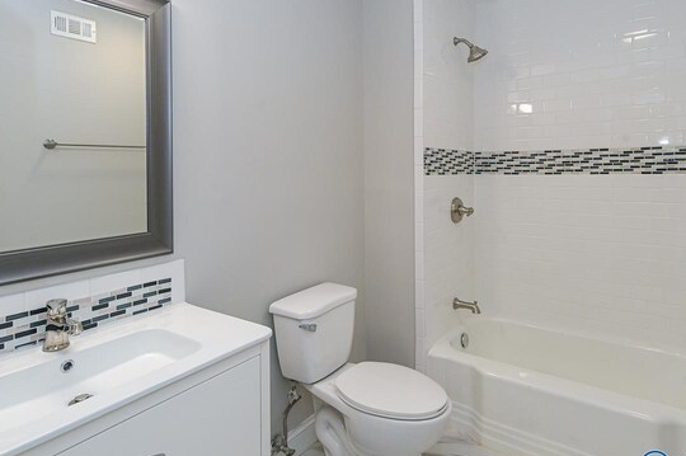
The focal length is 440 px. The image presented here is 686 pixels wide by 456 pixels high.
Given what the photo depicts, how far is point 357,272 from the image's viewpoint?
2464 millimetres

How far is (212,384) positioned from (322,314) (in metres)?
0.75

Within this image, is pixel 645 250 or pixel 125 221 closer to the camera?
pixel 125 221

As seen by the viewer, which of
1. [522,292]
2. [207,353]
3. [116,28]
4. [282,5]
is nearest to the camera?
[207,353]

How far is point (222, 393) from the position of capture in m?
1.20

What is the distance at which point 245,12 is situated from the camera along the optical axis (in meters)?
1.78

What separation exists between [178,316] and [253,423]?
0.44 metres

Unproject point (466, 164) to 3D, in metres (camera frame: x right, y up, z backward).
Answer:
(0.78, 0.40, -2.75)

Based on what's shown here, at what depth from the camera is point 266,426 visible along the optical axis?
134 centimetres

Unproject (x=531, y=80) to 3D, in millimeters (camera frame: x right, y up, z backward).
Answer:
(1133, 884, -2617)

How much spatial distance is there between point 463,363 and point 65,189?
6.21ft

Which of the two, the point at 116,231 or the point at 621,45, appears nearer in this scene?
the point at 116,231

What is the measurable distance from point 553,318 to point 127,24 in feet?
8.49

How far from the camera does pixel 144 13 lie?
1444 mm

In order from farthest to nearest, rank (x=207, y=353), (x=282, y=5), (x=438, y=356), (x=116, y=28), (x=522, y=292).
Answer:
(x=522, y=292) > (x=438, y=356) > (x=282, y=5) > (x=116, y=28) > (x=207, y=353)

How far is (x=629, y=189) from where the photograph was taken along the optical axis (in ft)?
7.72

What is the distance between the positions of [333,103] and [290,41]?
38cm

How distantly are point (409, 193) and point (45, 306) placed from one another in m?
1.63

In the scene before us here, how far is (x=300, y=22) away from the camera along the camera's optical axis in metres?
2.04

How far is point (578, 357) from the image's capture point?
2512 millimetres

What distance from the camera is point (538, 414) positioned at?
2026 millimetres

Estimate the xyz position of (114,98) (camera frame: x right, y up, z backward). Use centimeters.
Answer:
(-72, 41, -142)
